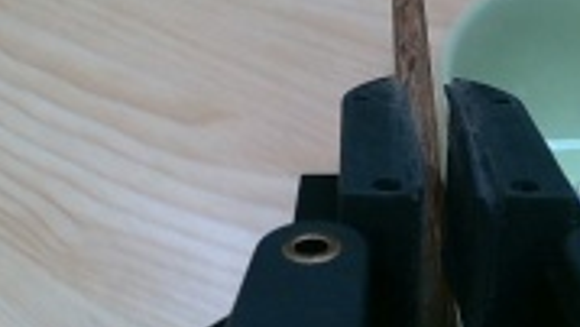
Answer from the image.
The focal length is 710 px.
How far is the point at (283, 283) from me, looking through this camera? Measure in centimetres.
Looking through the camera, the point at (283, 283) is about 6.7 centimetres away.
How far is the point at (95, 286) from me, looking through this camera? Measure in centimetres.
Looking through the camera, the point at (95, 286) is about 22.0 centimetres away.
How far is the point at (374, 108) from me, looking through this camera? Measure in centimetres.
Looking through the camera, the point at (374, 108) is about 9.6 centimetres away.
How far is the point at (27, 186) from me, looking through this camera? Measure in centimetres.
Looking through the camera, the point at (27, 186) is about 24.8 centimetres away.
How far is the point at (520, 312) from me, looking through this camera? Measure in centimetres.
Looking through the camera, the point at (520, 312) is about 7.8 centimetres away.
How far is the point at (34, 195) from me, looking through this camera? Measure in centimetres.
Looking through the camera, the point at (34, 195) is about 24.5 centimetres away.
